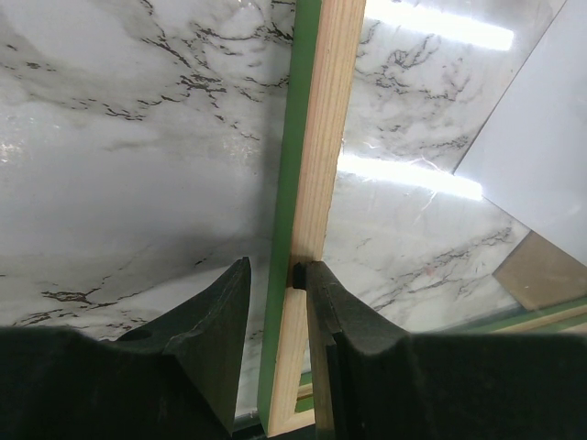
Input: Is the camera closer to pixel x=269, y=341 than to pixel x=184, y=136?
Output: no
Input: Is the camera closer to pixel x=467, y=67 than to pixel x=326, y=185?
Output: no
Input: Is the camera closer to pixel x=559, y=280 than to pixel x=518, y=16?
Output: no
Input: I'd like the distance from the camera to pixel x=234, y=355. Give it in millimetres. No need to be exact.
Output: 103 mm
